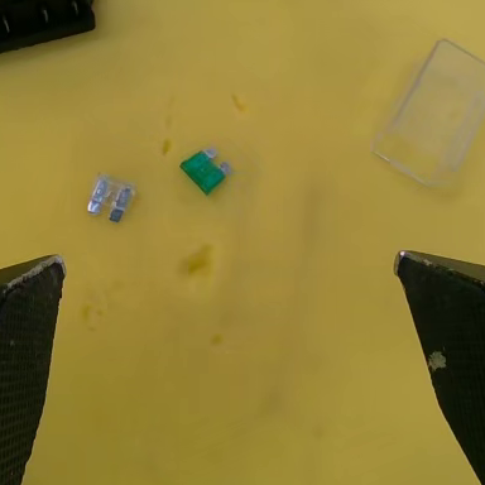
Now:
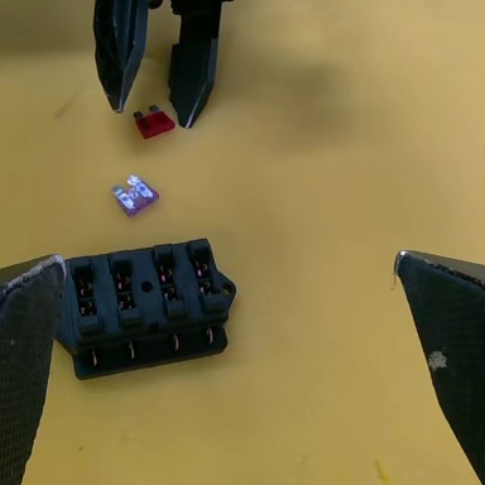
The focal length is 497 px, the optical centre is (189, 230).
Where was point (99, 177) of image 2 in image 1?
out of view
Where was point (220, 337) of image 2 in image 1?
[90, 17]
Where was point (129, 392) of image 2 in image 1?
[15, 72]
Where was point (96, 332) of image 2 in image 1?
out of view
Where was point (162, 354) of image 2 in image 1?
[38, 33]
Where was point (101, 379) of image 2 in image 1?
out of view
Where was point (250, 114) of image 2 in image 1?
out of view
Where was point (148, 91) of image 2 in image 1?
out of view
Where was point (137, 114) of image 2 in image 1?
out of view
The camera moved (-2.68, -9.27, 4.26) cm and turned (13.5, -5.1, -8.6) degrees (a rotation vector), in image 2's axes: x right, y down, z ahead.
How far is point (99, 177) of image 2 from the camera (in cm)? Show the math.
Same point in image 1: out of view, so can't triangulate
Depth ≈ 24.9 cm
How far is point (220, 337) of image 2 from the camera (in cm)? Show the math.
Same point in image 1: (90, 17)
Lens distortion: small
Corrected for the turn = (90, 17) rotated by (-13.5, 5.1, 8.6) degrees = (162, 138)
Disparity in y = 138 - 337 = -199 px
Pixels from centre = 138 - 230 = -92 px
Depth = (focal length × move down - pixels from centre × move ahead) / disparity = (497 × (-9.27) - (-92) × 4.26) / (-199) = (-4607.19 - (-391.92)) / (-199) = -4215.27 / (-199) = 21.2 cm
